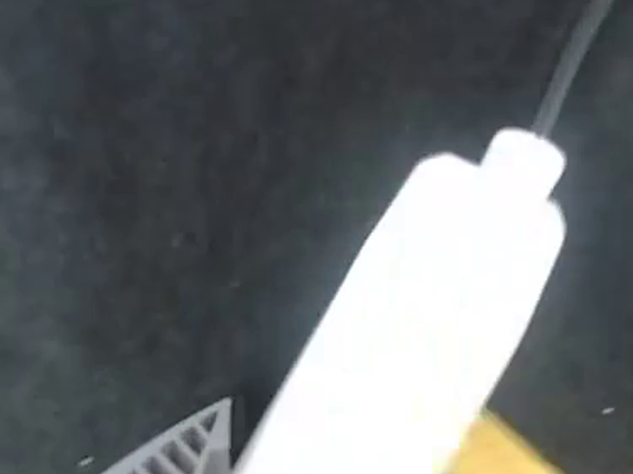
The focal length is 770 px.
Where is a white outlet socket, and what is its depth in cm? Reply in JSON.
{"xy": [409, 356], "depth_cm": 9.9}
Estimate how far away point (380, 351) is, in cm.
9.9
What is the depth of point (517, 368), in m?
0.120
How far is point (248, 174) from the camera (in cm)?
11.2
